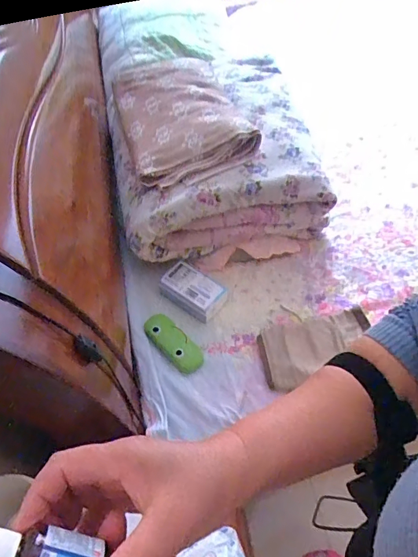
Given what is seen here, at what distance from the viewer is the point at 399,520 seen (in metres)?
0.235

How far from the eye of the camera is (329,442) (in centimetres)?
33.1

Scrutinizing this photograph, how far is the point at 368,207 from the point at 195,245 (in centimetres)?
52.5

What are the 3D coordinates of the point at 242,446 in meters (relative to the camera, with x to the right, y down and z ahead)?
(0.023, 0.115, 0.296)

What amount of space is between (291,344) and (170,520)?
2.299 ft

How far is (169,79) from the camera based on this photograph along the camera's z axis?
1.134 metres

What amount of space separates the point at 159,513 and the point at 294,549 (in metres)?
1.117

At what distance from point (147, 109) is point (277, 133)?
1.083ft

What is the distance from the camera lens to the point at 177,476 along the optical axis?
26.8 centimetres

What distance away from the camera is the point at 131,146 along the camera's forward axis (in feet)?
3.566

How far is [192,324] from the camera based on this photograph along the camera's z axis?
3.319 feet

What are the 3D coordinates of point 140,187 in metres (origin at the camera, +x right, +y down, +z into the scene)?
(-0.160, -0.213, 1.013)

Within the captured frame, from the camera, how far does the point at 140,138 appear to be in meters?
1.068

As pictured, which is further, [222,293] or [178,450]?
[222,293]

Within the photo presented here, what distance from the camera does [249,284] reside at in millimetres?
1083

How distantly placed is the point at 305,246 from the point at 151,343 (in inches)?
19.07

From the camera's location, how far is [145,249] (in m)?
1.022

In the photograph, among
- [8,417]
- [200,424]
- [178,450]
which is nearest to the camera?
[178,450]

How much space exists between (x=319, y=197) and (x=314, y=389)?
701mm

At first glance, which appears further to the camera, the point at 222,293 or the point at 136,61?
the point at 136,61

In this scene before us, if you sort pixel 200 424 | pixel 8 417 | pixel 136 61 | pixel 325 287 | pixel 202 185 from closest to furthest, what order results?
pixel 8 417, pixel 200 424, pixel 202 185, pixel 325 287, pixel 136 61

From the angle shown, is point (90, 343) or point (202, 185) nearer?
point (90, 343)

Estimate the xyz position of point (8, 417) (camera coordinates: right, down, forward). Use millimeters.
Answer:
(-293, 204, 633)
